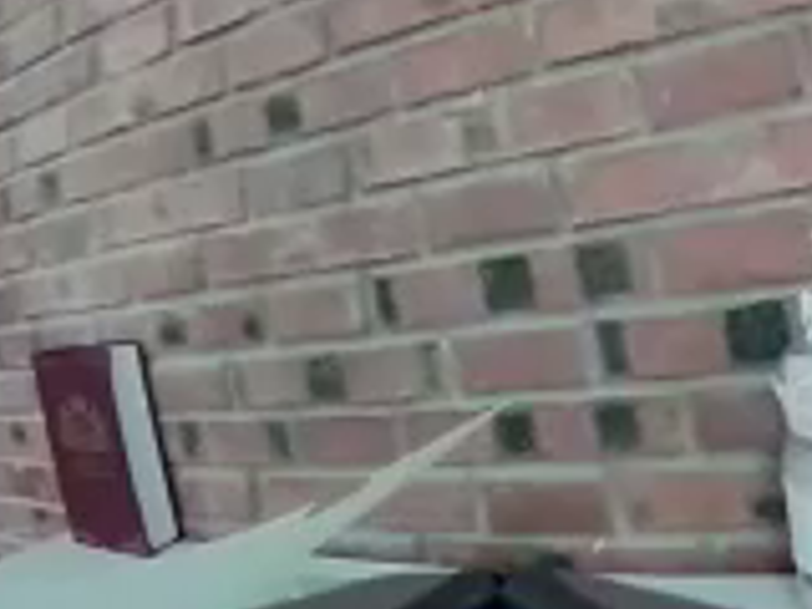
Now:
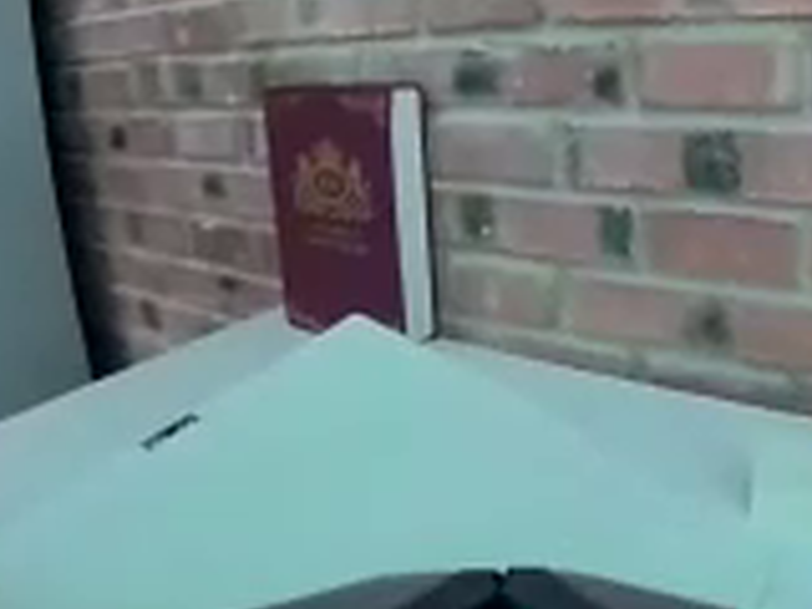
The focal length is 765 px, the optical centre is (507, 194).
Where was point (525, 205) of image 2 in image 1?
[218, 425]
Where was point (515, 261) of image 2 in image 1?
[220, 470]
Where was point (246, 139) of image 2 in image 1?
[31, 393]
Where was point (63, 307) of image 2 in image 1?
out of view
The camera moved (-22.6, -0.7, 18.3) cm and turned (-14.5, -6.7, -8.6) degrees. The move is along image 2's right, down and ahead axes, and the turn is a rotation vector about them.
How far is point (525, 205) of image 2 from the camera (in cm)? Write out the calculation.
In image 1: (218, 425)
Lens distortion: too large to triangulate
Estimated depth: about 58.5 cm
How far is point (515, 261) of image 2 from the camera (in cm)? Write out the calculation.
In image 1: (220, 470)
Lens distortion: too large to triangulate
Estimated depth: about 60.2 cm
